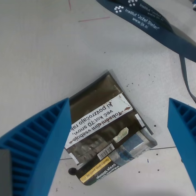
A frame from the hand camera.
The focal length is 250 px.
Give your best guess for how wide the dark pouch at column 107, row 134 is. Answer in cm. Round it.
Probably around 14 centimetres.
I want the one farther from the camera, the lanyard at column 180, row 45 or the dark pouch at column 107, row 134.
The dark pouch is more distant.
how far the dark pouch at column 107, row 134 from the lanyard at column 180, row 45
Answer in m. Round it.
Close to 0.19 metres.
